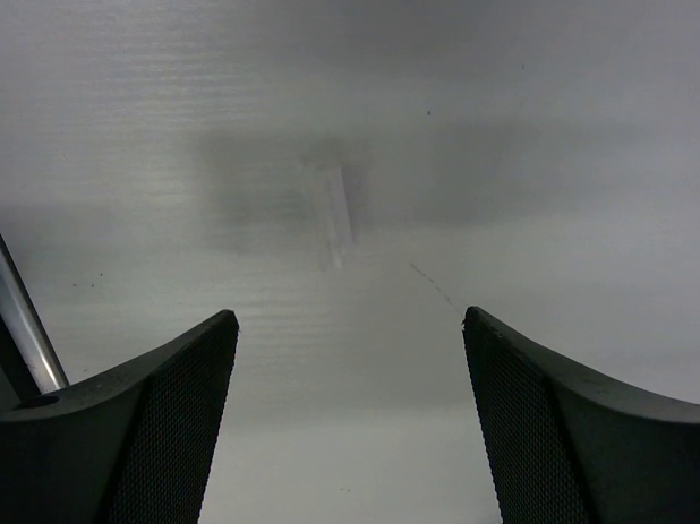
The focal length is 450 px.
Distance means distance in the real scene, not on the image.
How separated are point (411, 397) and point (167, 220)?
0.489 ft

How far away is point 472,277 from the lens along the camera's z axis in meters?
0.193

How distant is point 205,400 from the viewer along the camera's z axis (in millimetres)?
117

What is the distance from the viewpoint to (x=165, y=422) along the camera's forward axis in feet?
0.306

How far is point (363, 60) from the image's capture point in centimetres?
14.0

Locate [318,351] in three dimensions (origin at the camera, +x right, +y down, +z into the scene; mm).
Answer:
(-14, 41, 205)

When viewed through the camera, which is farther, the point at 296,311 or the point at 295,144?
the point at 296,311

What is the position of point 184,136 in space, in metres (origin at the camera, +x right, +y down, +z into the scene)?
(-0.055, -0.042, 0.146)

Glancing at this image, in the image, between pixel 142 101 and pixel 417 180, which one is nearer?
pixel 142 101

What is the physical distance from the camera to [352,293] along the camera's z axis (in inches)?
7.47

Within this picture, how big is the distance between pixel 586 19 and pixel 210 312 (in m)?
0.174

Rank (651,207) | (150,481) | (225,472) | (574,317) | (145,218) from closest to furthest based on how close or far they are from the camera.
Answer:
(150,481) → (145,218) → (651,207) → (574,317) → (225,472)

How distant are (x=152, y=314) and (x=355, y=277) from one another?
0.279 ft

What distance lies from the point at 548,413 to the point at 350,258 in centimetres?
10.9

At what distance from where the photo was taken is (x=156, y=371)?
0.301ft

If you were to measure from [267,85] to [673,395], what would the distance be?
28.5 cm

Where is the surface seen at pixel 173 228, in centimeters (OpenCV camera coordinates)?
(-6.5, -1.3, 16.3)

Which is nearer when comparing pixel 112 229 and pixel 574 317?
pixel 112 229

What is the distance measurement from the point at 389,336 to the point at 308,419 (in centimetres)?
6.7

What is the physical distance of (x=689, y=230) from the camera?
0.194m

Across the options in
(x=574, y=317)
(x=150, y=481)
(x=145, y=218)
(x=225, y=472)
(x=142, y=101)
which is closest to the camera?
(x=150, y=481)

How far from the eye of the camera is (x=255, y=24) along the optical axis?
13.1 cm

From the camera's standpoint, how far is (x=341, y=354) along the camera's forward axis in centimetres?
20.8
